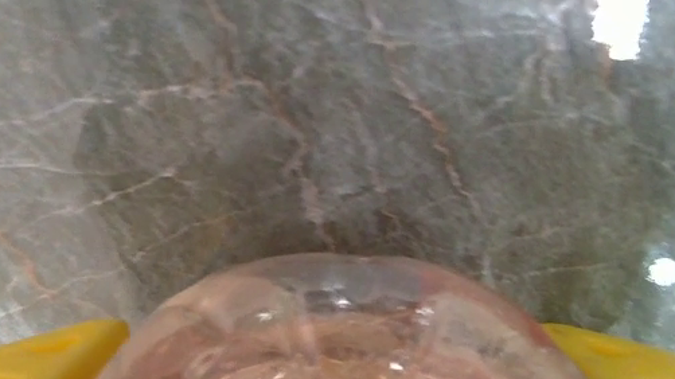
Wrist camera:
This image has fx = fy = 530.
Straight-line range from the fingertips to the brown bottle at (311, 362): 1.3 inches.
